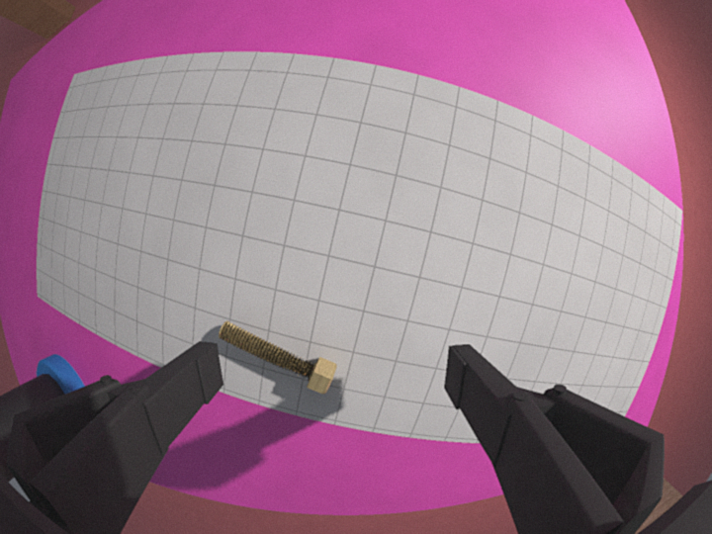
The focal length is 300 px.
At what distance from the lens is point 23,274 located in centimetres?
17.0

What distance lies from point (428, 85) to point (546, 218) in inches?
4.18

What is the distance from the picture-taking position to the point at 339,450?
17.5cm

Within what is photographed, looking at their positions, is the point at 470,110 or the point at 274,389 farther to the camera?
the point at 274,389

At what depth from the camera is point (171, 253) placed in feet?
0.531

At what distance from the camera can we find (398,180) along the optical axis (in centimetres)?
15.4

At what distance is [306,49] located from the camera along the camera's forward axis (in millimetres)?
145

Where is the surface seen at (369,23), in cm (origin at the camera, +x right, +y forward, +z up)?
(0.8, 14.2, 15.4)

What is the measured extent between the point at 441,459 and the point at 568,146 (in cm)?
23.1

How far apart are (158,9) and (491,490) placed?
0.492m

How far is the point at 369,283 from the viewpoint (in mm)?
161

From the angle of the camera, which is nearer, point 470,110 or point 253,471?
point 470,110

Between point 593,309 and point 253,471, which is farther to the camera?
point 253,471

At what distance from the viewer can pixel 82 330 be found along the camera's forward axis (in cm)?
17.2

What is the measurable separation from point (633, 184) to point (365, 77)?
21.0cm

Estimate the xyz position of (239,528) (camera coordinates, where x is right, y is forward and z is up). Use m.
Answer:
(-0.560, 0.949, -1.261)

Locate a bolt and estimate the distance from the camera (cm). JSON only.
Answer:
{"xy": [280, 358], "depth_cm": 15.3}

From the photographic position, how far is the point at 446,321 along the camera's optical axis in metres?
0.162
